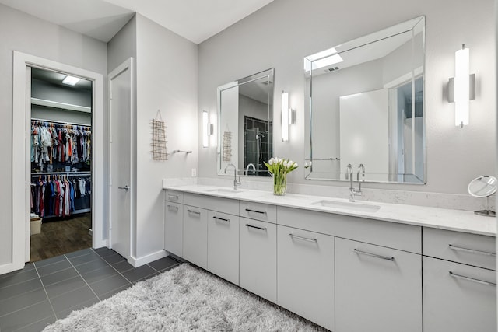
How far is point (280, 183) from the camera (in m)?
2.213
